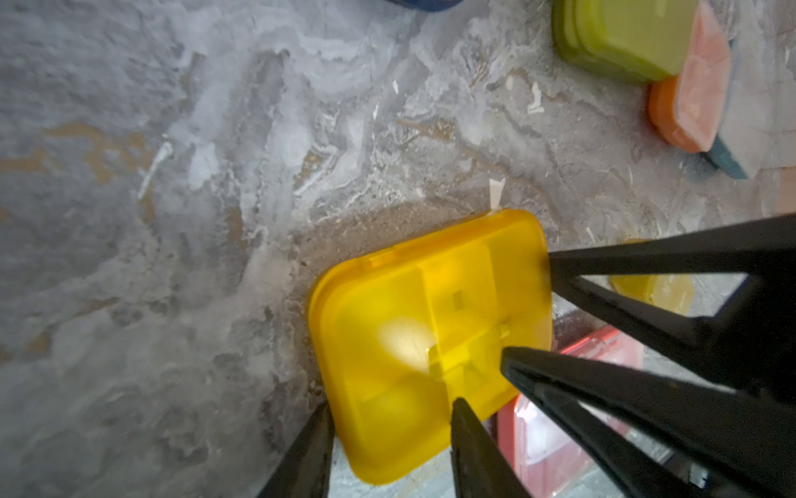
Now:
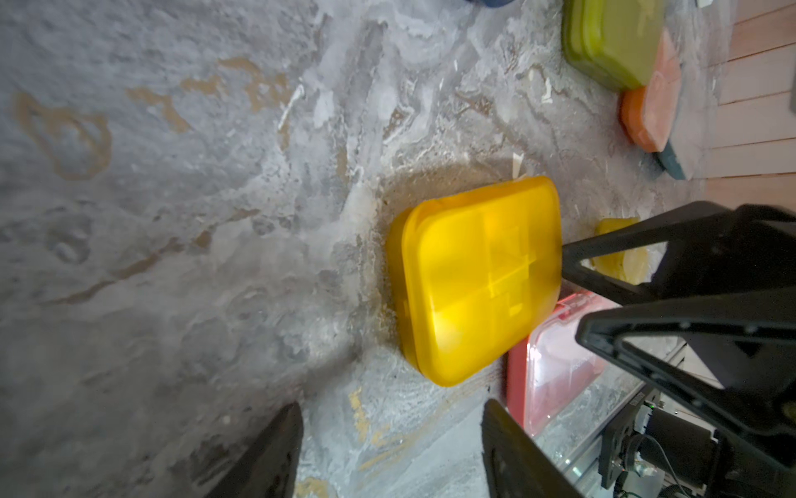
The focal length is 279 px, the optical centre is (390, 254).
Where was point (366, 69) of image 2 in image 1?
[262, 109]
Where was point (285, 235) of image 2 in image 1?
[159, 322]
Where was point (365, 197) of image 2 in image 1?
[272, 262]
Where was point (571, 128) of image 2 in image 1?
[574, 138]
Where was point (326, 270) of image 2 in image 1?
[223, 354]
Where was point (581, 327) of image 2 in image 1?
moved
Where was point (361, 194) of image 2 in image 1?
[267, 258]
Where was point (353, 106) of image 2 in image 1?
[245, 157]
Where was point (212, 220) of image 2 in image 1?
[52, 319]
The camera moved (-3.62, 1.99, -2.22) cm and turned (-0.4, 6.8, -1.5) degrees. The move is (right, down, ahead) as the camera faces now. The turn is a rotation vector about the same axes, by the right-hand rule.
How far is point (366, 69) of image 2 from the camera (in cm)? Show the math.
Match in image 1: (262, 109)
Lens distortion: small, but non-square pixels can throw off triangulation
Depth by eye ≈ 9.7 cm
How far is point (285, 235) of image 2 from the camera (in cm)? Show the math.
Match in image 1: (159, 322)
Lens distortion: small
Corrected for the turn = (159, 322) rotated by (0.4, -6.8, 1.5) degrees = (95, 321)
Disparity in x = 95 − 285 = -190 px
Pixels from centre = 95 − 390 = -295 px
Depth = (focal length × move right − pixels from centre × move ahead) ÷ disparity = (279 × (-3.62) − (-295) × (-2.22)) ÷ (-190) = (-1009.98 − 654.9) ÷ (-190) = -1664.88 ÷ (-190) = 8.8 cm
